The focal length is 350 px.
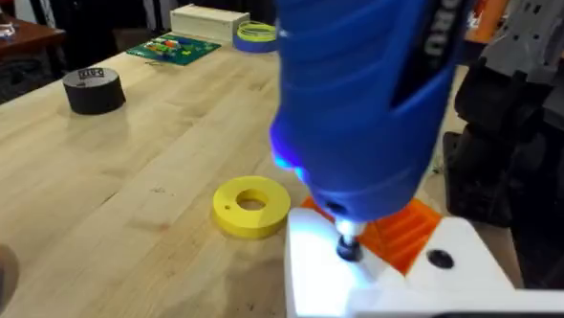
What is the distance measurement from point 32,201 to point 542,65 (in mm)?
565

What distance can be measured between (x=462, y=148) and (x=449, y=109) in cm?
24.6

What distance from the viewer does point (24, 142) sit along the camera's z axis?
48.8 cm

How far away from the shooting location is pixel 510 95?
1.223ft

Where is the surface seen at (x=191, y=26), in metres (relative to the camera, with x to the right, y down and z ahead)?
(-0.243, -0.356, 0.936)

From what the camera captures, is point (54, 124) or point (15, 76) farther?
point (15, 76)

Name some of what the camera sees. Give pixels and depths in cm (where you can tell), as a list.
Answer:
- black tape roll (95,90): 54.5 cm
- white holder (379,277)

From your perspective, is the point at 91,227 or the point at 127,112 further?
the point at 127,112

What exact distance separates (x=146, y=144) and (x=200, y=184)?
12.8cm

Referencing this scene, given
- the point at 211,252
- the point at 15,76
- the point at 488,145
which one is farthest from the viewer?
the point at 15,76

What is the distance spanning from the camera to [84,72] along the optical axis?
0.59 m

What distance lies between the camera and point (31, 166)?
445 millimetres

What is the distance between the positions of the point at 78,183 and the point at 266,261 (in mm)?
258

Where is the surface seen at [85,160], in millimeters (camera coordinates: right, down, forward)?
(-265, 2, 463)

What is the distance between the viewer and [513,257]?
0.37m

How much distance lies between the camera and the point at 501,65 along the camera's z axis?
37.7cm

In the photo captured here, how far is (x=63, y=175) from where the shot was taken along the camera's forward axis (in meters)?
0.43

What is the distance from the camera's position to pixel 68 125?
53.0cm
